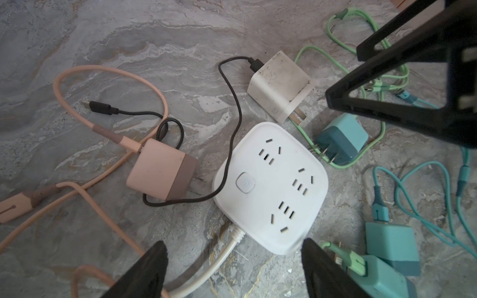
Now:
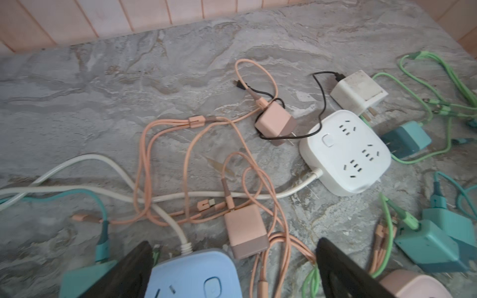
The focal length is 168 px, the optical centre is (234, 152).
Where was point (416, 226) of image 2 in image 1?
[363, 272]
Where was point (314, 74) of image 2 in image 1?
[220, 65]
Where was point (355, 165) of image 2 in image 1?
[286, 210]
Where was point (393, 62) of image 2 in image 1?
[320, 27]
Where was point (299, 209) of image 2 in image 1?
[224, 288]
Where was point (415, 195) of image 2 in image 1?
[357, 205]
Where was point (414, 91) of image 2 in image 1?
[344, 65]
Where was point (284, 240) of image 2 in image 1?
out of view
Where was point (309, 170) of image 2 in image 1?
[231, 222]
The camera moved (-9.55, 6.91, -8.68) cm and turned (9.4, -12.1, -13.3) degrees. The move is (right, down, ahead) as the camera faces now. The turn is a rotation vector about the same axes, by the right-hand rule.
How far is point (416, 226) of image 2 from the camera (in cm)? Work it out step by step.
Match in image 1: (363, 272)
Lens distortion: small, but non-square pixels can throw off triangulation
Depth by eye: about 19.4 cm
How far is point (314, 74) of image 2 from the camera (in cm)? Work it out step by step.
Match in image 1: (220, 65)
Lens distortion: small, but non-square pixels can throw off triangulation
Depth by eye: about 30.6 cm
